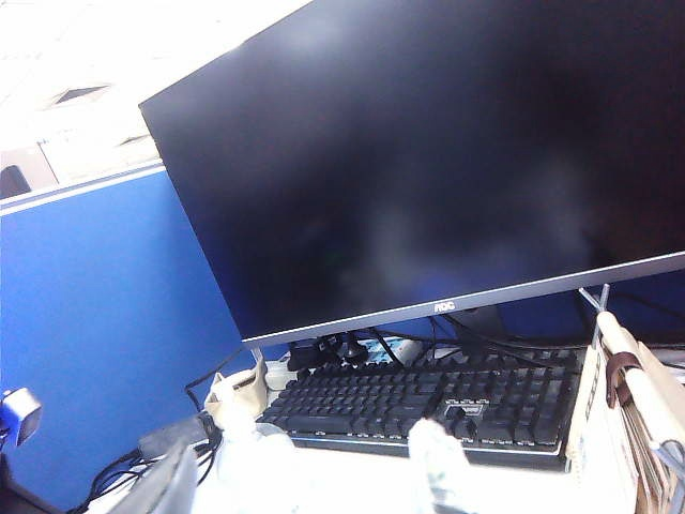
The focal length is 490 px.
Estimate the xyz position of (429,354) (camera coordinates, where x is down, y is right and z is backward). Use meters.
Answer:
(0.152, 0.124, -0.741)

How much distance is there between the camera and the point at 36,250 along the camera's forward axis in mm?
728

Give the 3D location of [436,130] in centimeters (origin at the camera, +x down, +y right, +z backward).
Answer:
(-12.6, 8.8, -49.0)

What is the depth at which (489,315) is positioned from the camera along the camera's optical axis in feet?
2.082

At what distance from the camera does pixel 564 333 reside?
0.602m

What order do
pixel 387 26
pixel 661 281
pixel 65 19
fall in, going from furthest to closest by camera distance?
pixel 65 19 → pixel 661 281 → pixel 387 26

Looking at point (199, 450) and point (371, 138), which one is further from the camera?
point (199, 450)

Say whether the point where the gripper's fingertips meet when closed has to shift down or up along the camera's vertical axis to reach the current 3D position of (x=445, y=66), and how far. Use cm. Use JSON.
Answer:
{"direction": "up", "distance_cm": 21.7}

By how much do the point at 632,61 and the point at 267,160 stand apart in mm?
380

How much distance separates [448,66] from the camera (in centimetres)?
46.5

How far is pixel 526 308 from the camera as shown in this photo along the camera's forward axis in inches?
24.71

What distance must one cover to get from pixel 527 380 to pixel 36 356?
2.185 ft

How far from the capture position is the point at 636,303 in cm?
58.6

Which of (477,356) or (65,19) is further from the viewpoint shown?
(65,19)

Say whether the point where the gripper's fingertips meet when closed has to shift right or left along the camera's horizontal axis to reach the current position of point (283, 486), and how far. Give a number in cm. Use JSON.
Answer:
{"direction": "left", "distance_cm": 5.8}

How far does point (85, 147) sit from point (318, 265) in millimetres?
4323

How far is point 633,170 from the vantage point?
435 mm

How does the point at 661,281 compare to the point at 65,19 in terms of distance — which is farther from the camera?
the point at 65,19

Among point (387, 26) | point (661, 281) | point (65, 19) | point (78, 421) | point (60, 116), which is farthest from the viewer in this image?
point (60, 116)

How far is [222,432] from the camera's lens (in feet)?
2.541

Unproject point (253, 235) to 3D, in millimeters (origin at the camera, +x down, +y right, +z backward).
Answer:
(-26, -124, -629)

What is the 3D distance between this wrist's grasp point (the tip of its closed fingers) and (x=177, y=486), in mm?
25

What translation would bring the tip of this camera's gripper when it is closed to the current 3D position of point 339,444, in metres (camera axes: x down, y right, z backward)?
(0.196, -0.002, -0.504)

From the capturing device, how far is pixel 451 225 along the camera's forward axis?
518 millimetres

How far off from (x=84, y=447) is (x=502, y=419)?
24.37 inches

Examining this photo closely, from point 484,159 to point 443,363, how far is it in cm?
26.7

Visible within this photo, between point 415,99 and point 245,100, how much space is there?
0.204m
